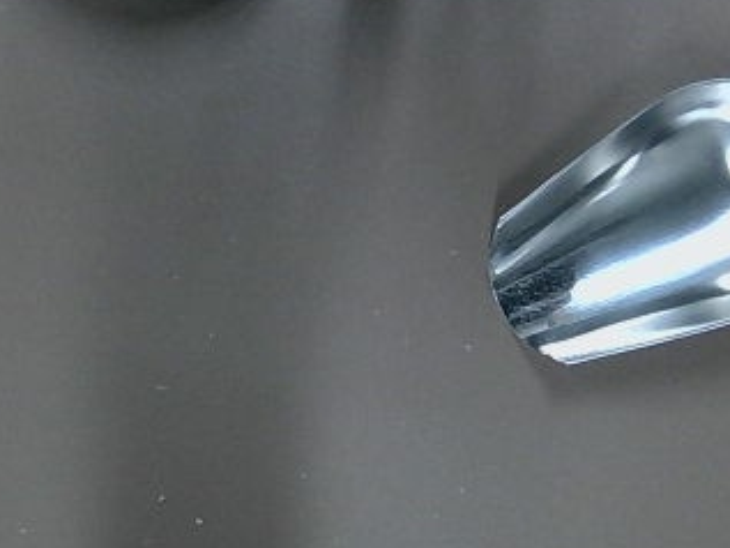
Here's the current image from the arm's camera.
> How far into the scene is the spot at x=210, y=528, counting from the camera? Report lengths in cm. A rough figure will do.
Estimated at 47 cm.
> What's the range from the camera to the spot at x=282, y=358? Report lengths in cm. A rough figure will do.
It's about 48 cm away.
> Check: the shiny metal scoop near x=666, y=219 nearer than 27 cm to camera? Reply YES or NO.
NO.
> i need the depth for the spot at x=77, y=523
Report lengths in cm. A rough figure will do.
I'd say 47 cm.
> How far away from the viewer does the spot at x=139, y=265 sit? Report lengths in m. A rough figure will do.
Estimated at 0.48 m.
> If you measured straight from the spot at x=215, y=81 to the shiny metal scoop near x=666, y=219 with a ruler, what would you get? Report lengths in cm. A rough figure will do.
21 cm
